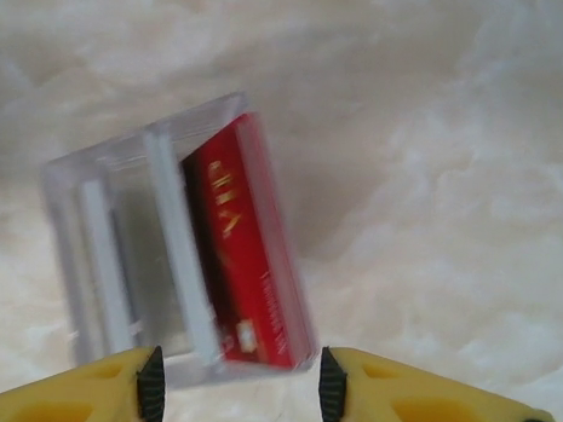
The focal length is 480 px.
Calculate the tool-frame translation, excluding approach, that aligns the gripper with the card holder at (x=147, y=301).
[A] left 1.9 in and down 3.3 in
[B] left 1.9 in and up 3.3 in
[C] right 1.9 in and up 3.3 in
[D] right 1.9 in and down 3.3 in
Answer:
A
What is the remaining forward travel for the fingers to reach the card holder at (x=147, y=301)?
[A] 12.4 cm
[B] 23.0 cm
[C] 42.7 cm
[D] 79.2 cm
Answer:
A
